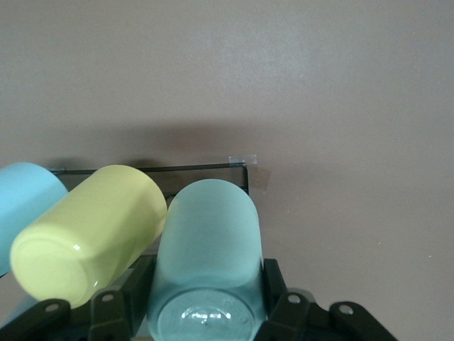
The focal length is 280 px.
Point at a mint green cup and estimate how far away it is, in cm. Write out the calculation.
Pixel: (208, 241)
Endpoints: (157, 260), (262, 260)
Apparent size = 262 - 157 = 105 px
Real size ≈ 5.5 cm
Distance from the camera = focal length × real size / apparent size = 280 × 5.5 / 105 = 14.7 cm
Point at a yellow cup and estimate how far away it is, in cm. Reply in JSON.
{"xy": [85, 234], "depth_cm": 15.3}
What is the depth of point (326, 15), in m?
0.261
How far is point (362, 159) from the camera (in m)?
0.300
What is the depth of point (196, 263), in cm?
12.6
